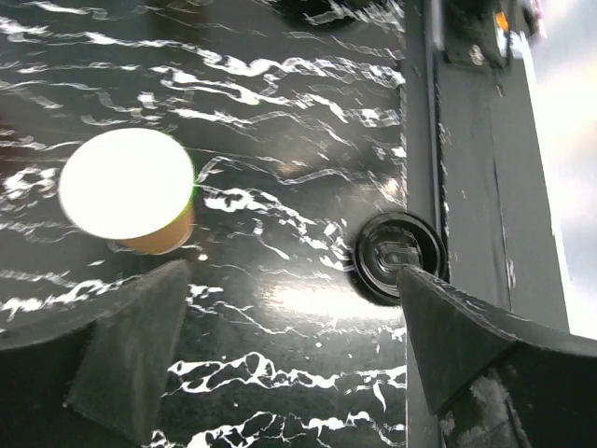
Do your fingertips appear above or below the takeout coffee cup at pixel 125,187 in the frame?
In the frame, the fingertips are below the takeout coffee cup at pixel 125,187.
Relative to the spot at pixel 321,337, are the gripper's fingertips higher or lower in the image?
In the image, the gripper's fingertips appear higher than the spot at pixel 321,337.
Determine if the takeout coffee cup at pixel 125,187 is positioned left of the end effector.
yep
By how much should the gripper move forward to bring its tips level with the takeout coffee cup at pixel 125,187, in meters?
0.106 meters in the pointing direction.
